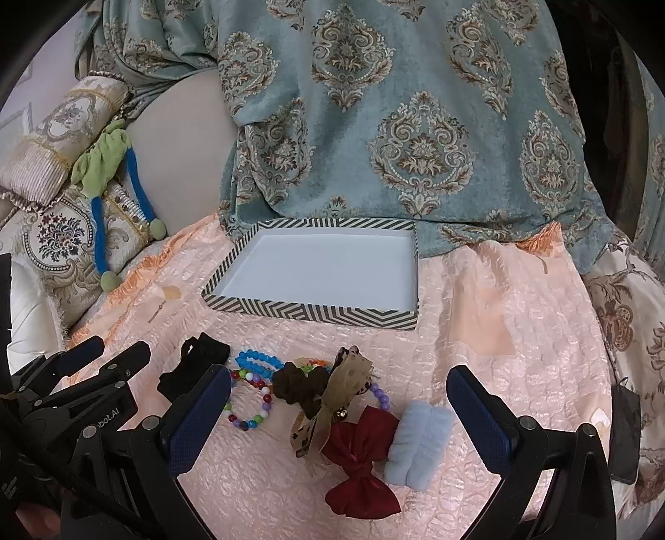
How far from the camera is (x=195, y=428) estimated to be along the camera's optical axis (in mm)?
70

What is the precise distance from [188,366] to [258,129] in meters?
0.48

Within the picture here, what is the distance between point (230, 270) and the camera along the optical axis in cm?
44.4

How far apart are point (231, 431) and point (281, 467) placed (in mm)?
71

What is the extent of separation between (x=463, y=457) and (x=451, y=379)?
0.535ft

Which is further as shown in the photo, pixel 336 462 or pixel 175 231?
pixel 175 231

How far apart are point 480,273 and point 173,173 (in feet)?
2.78

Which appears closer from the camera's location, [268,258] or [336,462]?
[336,462]

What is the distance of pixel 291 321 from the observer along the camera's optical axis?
354 millimetres

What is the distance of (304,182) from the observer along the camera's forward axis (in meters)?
0.51

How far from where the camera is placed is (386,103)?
40.3 centimetres

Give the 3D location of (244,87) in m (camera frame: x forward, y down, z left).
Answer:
(0.406, -0.465, 0.203)

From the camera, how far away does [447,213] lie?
45.4 cm

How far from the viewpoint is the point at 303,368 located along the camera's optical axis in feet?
0.93

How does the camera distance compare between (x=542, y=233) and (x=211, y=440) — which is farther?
(x=542, y=233)

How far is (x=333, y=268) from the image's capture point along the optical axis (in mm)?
429

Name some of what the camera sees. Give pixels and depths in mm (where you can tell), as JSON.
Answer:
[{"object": "multicolour bead bracelet", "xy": [249, 400]}, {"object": "sheer tan bow", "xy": [341, 399], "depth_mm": 210}, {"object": "red bow", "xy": [359, 457], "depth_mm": 189}, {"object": "pink bedspread", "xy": [519, 332], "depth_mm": 283}, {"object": "pale blue fuzzy clip", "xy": [417, 446], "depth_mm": 177}, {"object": "brown scrunchie", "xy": [299, 384], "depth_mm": 248}]

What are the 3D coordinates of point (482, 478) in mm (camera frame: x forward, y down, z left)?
(165, 174, -139)
